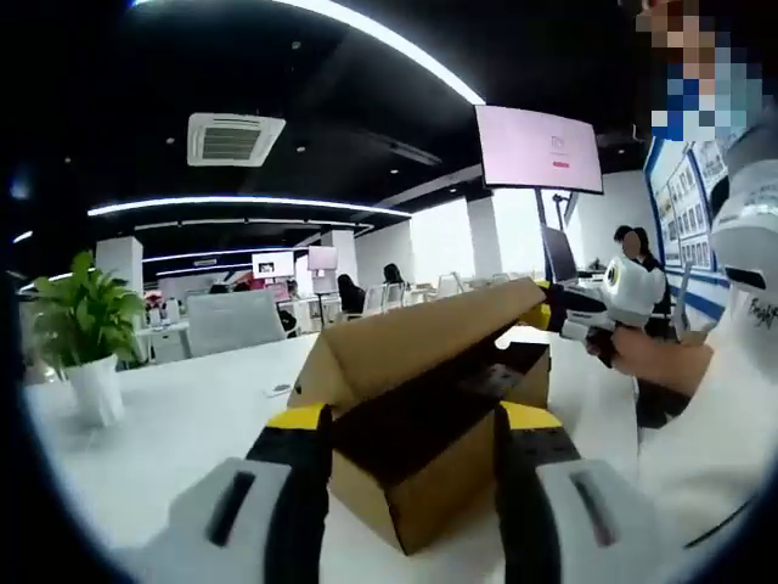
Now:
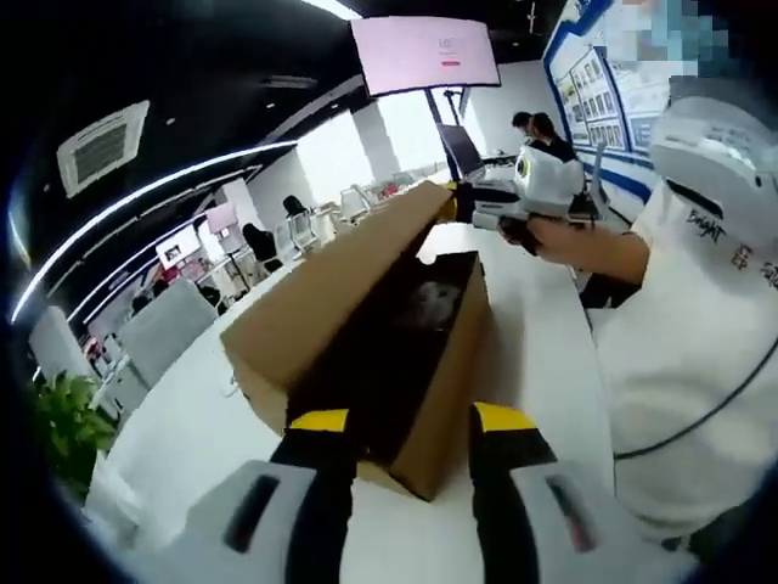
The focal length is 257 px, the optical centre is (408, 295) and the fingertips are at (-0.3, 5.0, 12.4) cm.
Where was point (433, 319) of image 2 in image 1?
[491, 392]
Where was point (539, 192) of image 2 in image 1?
[624, 301]
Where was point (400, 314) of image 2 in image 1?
[465, 378]
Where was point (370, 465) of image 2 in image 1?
[370, 483]
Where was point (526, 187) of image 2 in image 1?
[614, 296]
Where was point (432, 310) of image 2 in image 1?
[492, 386]
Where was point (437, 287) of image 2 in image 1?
[502, 369]
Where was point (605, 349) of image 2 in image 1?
[648, 456]
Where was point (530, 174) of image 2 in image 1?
[619, 282]
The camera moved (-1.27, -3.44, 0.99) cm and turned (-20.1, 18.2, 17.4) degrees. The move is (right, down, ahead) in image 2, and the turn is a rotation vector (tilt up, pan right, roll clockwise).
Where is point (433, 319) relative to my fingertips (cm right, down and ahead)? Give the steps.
In image 1: (491, 392)
Lens distortion: too large to triangulate
Depth: about 28.8 cm
Right of the camera = (x - centre x) * depth / focal length = (433 - 408) * 28.8 / 257 = 2.8 cm
Down from the camera = (y - centre y) * depth / focal length = (319 - 295) * 28.8 / 257 = 2.7 cm
Offset = (right, down, depth) - fingertips = (2.8, 2.7, 28.8) - (-0.3, 5.0, 12.4) = (3.1, -2.3, 16.4) cm
Is that point where the fingertips would close? no
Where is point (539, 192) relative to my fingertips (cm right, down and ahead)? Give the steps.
In image 1: (624, 301)
Lens distortion: too large to triangulate
Depth: about 24.6 cm
Right of the camera: about 14.8 cm
Down from the camera: about -11.6 cm
Offset = (right, down, depth) - fingertips = (14.8, -11.6, 24.6) - (-0.3, 5.0, 12.4) = (15.1, -16.6, 12.2) cm
Is that point where the fingertips would close? no
